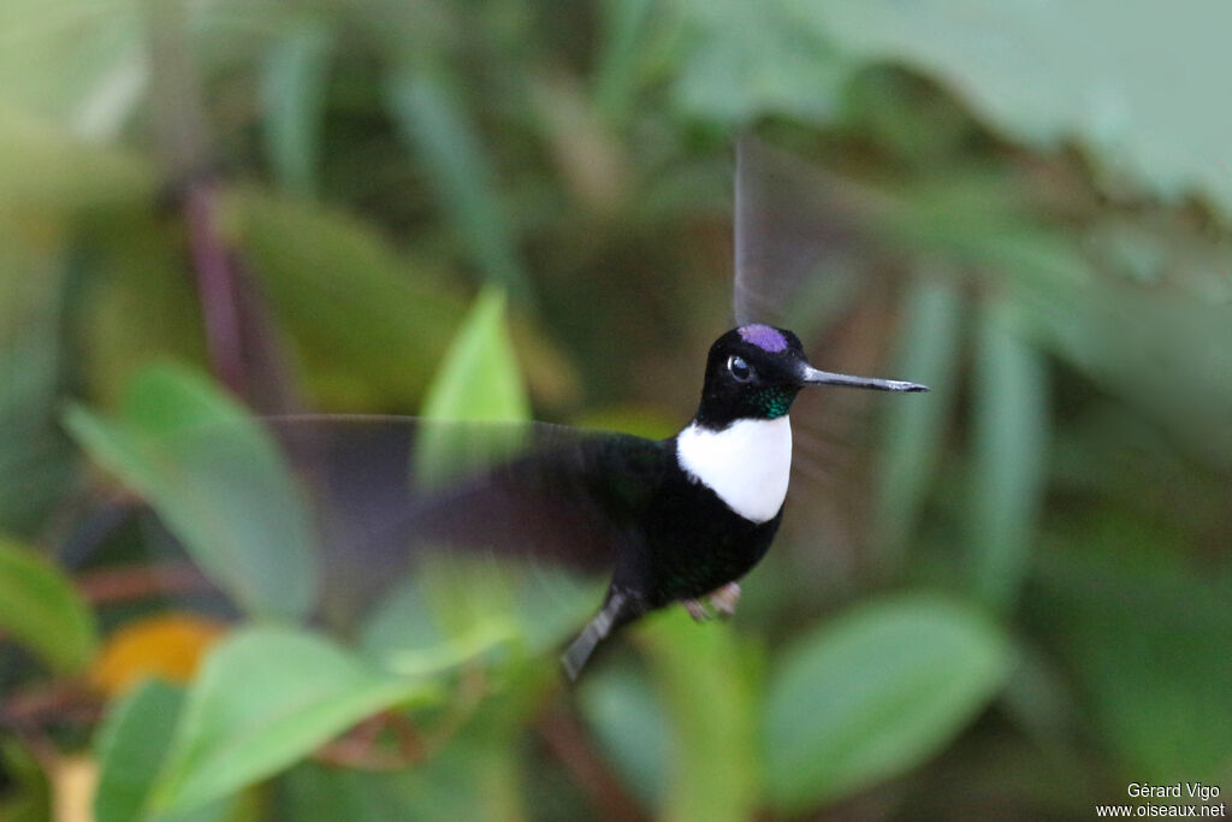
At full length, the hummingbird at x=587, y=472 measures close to 15 cm.
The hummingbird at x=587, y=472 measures 5 cm across.
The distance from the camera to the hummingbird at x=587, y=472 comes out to 46 cm.
